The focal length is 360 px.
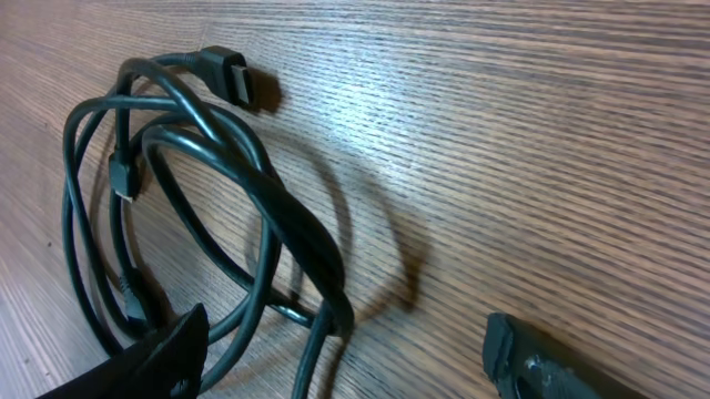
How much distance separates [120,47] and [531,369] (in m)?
0.27

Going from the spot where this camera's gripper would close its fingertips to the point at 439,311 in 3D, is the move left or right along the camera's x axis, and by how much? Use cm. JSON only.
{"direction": "right", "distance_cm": 2.7}

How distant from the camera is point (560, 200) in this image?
9.4 centimetres

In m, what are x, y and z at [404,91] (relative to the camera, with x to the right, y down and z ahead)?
(0.018, -0.036, 0.120)

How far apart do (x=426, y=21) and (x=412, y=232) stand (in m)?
0.07

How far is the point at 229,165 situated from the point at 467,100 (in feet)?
0.24

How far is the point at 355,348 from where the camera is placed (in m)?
0.12

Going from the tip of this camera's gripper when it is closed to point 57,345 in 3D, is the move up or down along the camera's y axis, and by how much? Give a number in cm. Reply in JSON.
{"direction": "down", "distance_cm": 6.1}

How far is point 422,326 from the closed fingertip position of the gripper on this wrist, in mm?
27

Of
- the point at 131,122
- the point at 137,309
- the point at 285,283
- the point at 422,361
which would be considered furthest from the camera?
the point at 131,122

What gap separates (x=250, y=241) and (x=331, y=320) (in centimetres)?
5.3

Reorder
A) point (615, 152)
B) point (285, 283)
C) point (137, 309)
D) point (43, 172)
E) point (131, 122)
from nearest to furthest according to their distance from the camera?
point (615, 152), point (285, 283), point (137, 309), point (131, 122), point (43, 172)

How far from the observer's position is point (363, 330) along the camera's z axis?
4.73 inches

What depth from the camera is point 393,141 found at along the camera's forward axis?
0.396 feet

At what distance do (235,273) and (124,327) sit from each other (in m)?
0.09

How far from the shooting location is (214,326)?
5.79 inches

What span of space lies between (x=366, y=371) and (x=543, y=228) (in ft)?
0.23

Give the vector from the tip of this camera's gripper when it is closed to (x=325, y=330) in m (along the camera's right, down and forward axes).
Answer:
(-0.008, 0.009, 0.024)

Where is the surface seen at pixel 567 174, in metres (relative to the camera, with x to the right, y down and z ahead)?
(0.057, -0.006, 0.094)

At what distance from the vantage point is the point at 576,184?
0.09m

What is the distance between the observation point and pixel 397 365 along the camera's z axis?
0.11 metres

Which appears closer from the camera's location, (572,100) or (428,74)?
(572,100)

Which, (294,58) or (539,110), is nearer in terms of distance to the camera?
(539,110)

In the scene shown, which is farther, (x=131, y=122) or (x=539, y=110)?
(x=131, y=122)

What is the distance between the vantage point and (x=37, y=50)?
298 mm

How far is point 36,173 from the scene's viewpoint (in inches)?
10.85

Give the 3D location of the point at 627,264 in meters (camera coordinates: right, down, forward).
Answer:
(0.066, 0.016, 0.086)
